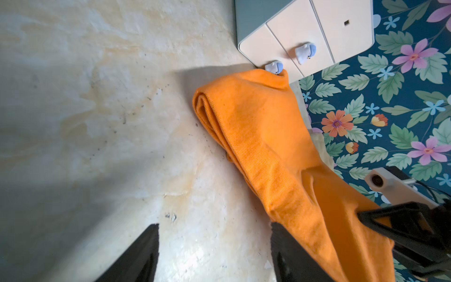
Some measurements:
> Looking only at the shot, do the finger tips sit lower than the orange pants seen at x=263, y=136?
Yes.
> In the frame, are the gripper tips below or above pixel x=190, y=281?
In the frame, the gripper tips are above pixel x=190, y=281.
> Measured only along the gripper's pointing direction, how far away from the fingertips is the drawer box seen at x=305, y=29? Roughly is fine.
The forward distance from the fingertips along the approach axis to the drawer box seen at x=305, y=29 is 216 millimetres.
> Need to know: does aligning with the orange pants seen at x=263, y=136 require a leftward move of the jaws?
no
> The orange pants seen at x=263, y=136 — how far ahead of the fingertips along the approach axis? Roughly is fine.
The orange pants seen at x=263, y=136 lie ahead of the gripper tips, along the gripper axis, by 101 millimetres.
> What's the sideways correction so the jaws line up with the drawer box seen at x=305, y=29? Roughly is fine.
The lateral move that lines the hand up with the drawer box seen at x=305, y=29 is 127 millimetres to the right.
